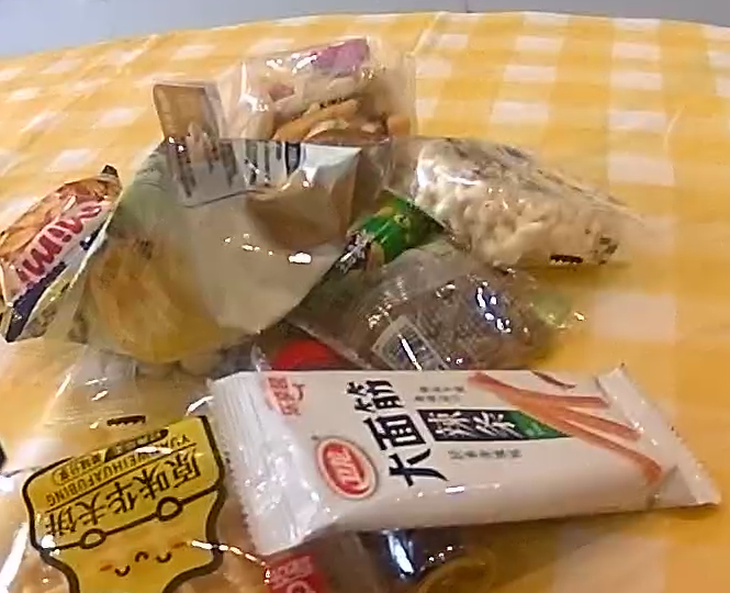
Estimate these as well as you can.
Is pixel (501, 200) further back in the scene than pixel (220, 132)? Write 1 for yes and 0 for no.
0
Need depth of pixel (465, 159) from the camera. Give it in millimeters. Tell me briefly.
That's 312 millimeters.
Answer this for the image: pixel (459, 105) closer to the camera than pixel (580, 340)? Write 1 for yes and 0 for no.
0
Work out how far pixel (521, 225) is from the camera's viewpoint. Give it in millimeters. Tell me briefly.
Roughly 282 millimeters from the viewpoint.
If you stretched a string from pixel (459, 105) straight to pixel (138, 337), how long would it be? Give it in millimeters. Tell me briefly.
About 258 millimeters.
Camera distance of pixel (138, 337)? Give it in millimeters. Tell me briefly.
Roughly 254 millimeters.
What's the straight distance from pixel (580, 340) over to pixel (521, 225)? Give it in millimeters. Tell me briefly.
Best guess: 45 millimeters.
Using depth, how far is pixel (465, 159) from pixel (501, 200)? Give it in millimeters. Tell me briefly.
My estimate is 32 millimeters.
